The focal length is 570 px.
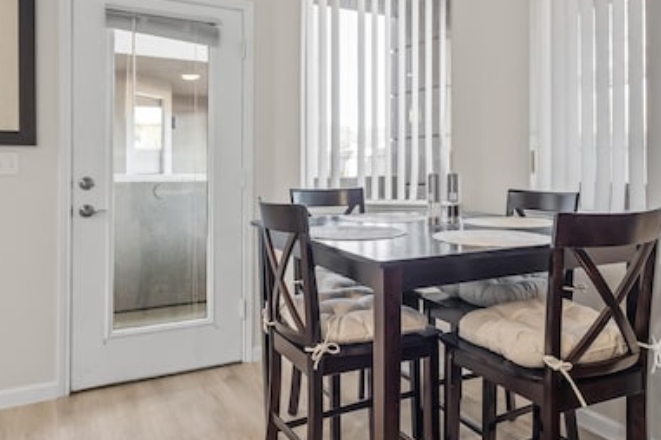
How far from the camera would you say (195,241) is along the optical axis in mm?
3189

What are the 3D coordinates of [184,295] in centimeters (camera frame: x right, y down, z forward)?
(-77, 40, 317)

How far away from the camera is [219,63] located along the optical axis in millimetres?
3144

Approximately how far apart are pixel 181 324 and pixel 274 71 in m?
1.50

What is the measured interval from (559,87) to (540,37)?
296 millimetres

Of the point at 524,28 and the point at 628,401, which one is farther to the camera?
the point at 524,28

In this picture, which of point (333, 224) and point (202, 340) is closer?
point (333, 224)

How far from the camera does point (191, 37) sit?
3070 mm

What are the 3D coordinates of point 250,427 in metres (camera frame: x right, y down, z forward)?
(-0.33, 0.87, 2.52)

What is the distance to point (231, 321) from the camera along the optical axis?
3287 millimetres

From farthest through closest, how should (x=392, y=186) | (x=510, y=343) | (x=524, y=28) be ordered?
(x=392, y=186), (x=524, y=28), (x=510, y=343)

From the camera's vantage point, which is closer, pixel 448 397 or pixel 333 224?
pixel 448 397

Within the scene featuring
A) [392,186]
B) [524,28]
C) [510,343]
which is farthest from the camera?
[392,186]

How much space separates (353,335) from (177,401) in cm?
145

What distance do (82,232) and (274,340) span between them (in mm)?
1458

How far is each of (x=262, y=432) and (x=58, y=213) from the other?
143 cm

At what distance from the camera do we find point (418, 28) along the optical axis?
3.15m

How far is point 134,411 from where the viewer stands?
2718 millimetres

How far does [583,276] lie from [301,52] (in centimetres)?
195

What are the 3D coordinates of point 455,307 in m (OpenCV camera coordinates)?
(0.44, 0.31, 2.03)

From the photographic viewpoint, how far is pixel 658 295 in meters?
2.12

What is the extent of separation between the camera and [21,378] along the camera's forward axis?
112 inches

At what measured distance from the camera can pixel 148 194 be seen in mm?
3051
